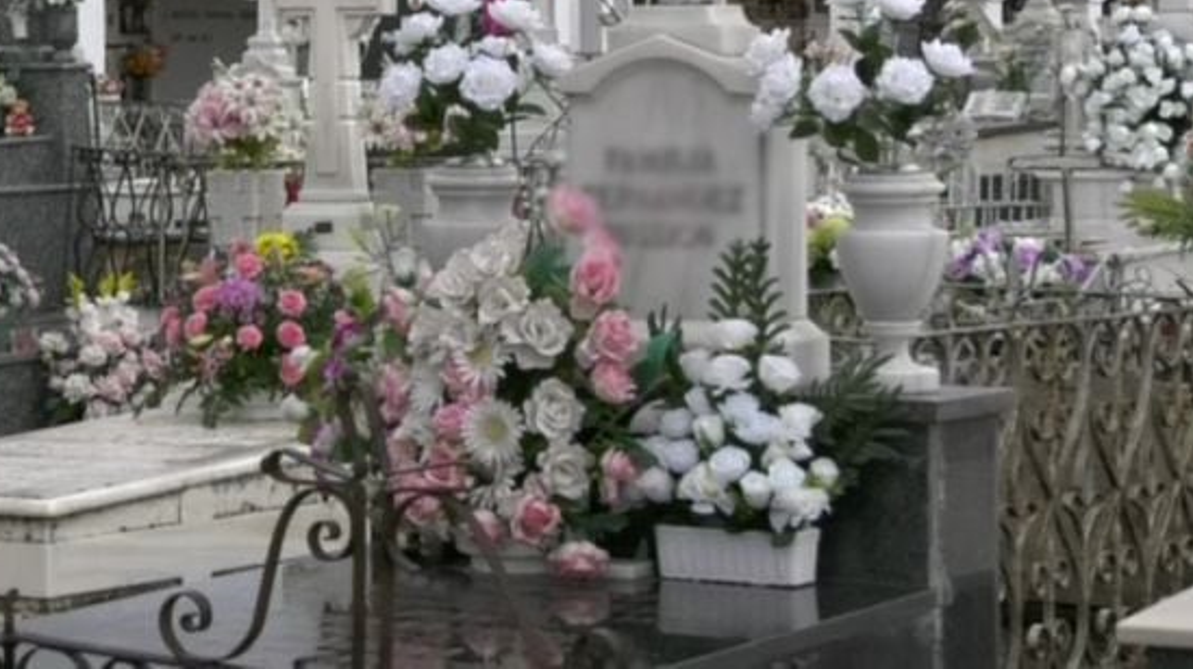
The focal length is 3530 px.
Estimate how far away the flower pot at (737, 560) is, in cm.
794.5
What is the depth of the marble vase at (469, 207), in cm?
927.3
